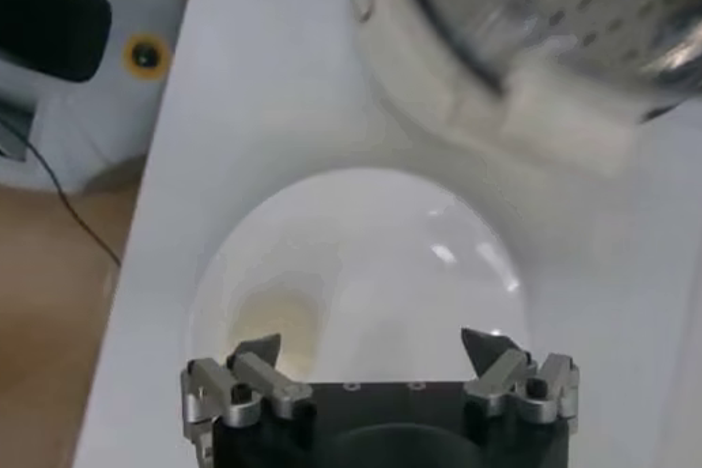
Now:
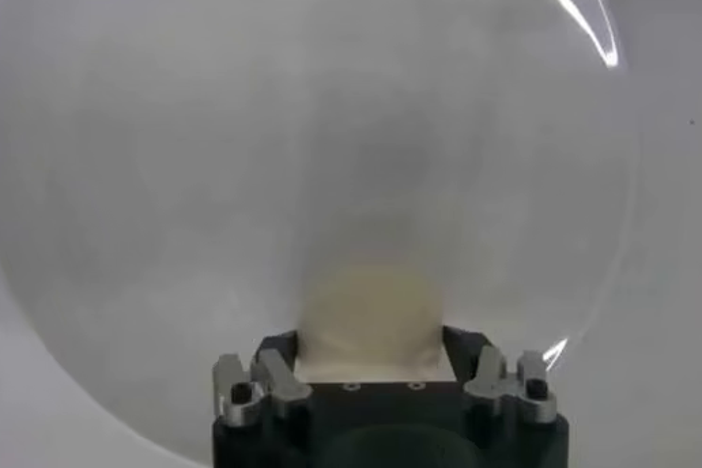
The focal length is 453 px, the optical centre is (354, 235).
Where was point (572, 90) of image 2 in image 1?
[499, 316]
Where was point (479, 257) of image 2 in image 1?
hidden
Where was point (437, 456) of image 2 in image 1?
on the gripper
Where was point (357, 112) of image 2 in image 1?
[382, 312]
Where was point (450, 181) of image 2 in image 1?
[427, 355]
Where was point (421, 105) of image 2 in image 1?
[417, 312]
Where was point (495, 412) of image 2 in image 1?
on the gripper
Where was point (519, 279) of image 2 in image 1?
hidden
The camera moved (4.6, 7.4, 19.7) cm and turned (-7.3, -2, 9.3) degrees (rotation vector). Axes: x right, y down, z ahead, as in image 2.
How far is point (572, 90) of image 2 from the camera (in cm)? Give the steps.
Same point in image 1: (499, 316)
Lens distortion: small
Corrected for the turn = (499, 316) rotated by (7.3, 2, -9.3) degrees = (521, 233)
Shift in y = 233 - 90 = 143 px
Pixels from centre = 233 - 235 = -2 px
Depth = (focal length · move down - pixels from centre · move ahead) / shift = (453 · 7.4 - (-2) · 19.7) / 143 = (3352.2 - (-39.4)) / 143 = 3391.6 / 143 = 23.7 cm
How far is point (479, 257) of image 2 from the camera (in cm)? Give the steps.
Same point in image 1: hidden, so can't triangulate
Depth by eye ≈ 24.7 cm
